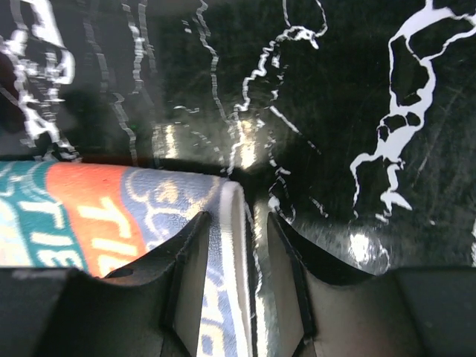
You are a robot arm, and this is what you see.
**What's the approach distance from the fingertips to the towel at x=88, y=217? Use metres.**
0.024 meters

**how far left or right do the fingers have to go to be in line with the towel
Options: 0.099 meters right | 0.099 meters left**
0.099 meters left

